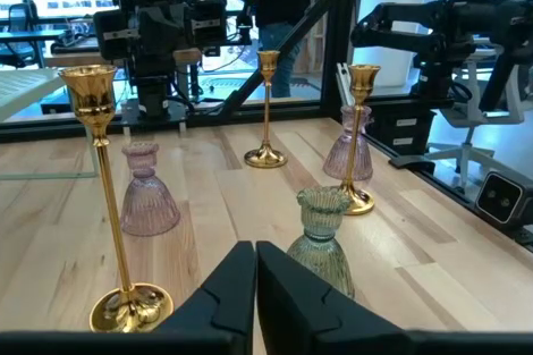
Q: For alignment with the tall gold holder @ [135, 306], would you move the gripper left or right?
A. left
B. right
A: A. left
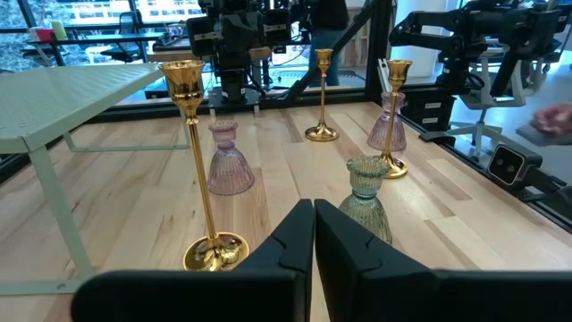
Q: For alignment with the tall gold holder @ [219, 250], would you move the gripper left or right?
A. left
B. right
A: A. left
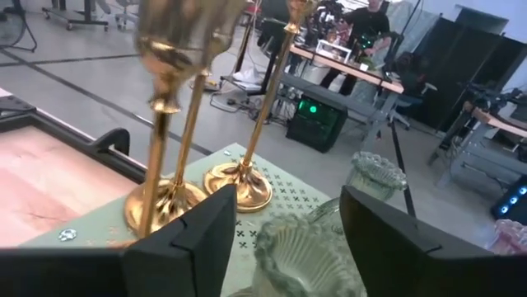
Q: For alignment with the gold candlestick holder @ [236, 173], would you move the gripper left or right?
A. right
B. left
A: B. left
